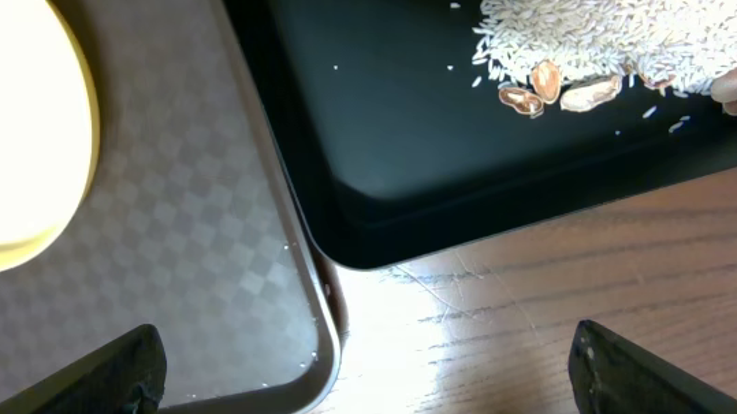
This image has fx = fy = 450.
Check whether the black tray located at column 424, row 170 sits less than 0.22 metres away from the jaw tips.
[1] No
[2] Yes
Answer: [2] Yes
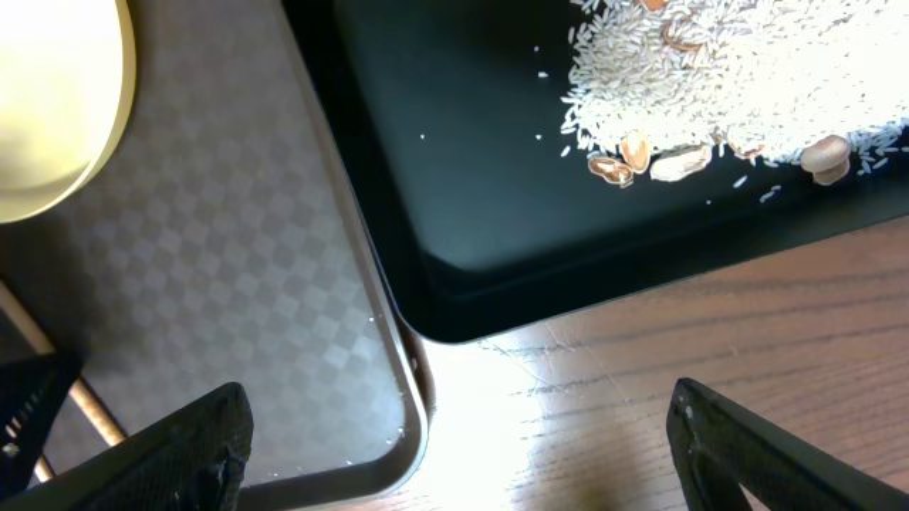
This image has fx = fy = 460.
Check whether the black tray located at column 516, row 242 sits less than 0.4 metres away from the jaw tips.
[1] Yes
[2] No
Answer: [1] Yes
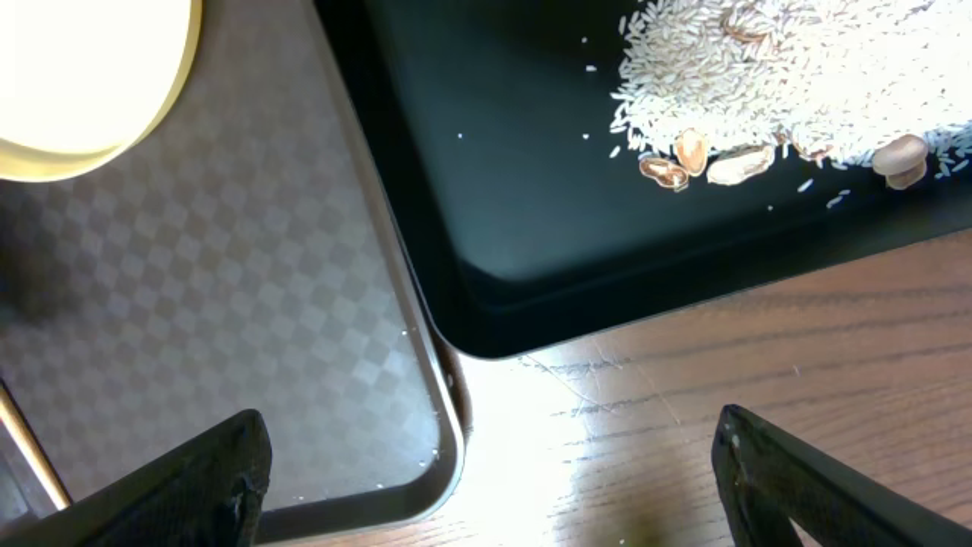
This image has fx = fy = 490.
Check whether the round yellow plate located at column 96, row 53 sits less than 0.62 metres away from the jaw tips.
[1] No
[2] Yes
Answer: [2] Yes
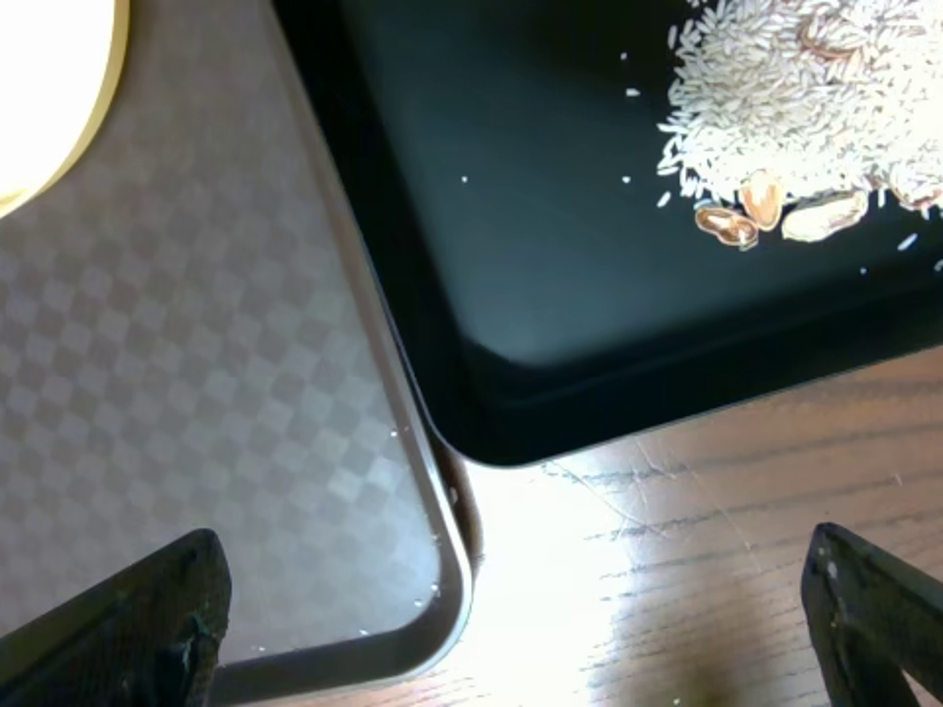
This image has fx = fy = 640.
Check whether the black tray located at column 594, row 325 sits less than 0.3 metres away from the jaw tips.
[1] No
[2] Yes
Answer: [2] Yes
